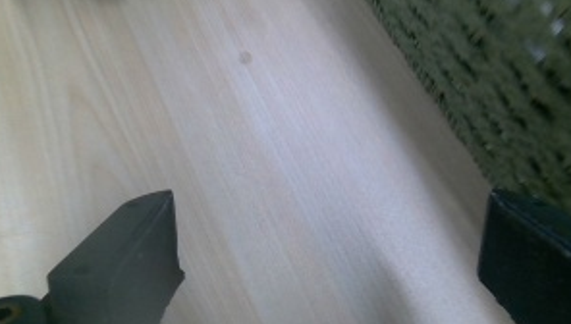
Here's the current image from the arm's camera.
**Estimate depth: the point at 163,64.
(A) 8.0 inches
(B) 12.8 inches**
A

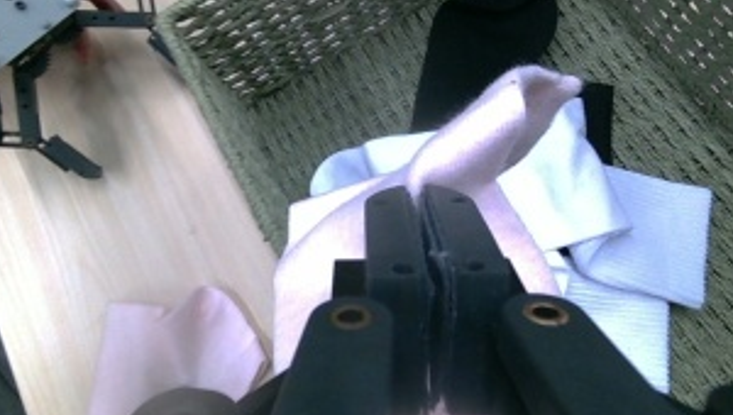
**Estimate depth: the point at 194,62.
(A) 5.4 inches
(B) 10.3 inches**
B

